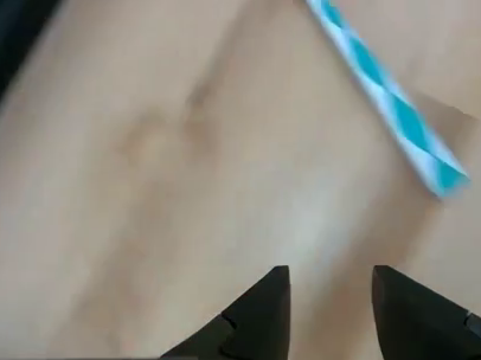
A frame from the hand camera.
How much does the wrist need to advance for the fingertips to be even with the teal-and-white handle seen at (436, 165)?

6.1 cm.

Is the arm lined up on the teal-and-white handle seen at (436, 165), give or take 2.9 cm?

No.

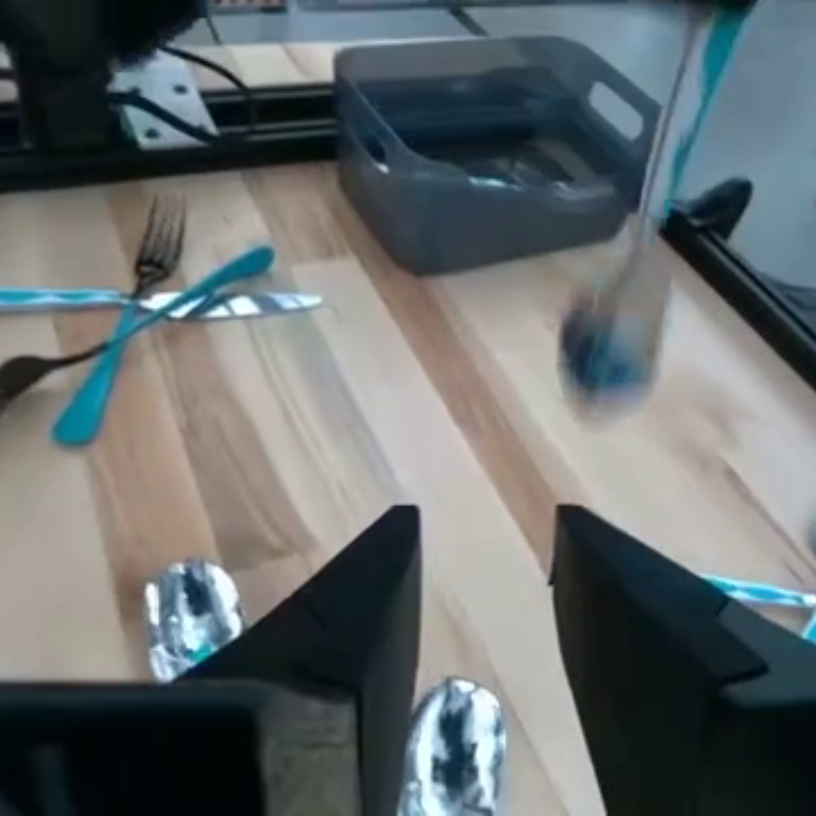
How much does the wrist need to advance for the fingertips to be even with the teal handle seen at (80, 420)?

22.0 cm.

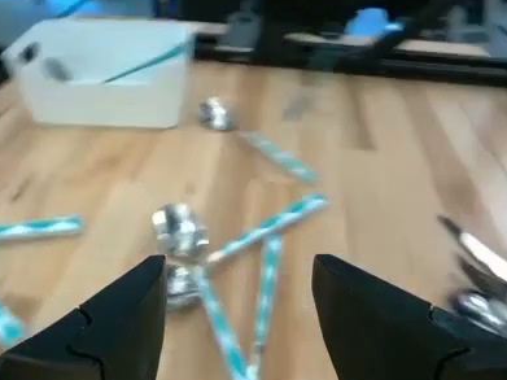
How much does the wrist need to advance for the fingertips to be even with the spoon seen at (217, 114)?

39.5 cm.

